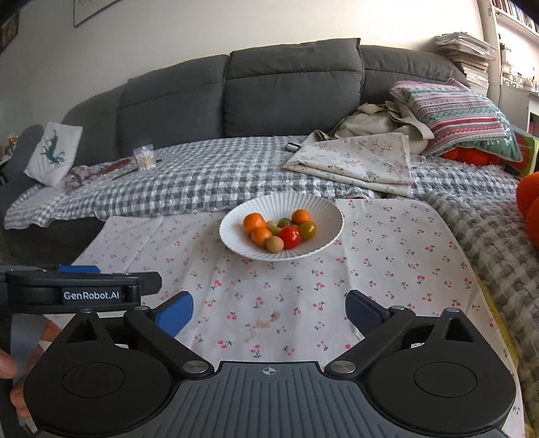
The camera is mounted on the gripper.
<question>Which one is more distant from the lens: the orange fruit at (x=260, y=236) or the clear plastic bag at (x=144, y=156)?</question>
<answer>the clear plastic bag</answer>
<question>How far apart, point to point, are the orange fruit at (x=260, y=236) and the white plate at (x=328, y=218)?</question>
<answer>130 mm</answer>
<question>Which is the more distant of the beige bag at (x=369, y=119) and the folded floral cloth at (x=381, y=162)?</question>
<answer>the beige bag</answer>
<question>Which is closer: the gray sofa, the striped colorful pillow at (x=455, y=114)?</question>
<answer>the striped colorful pillow</answer>
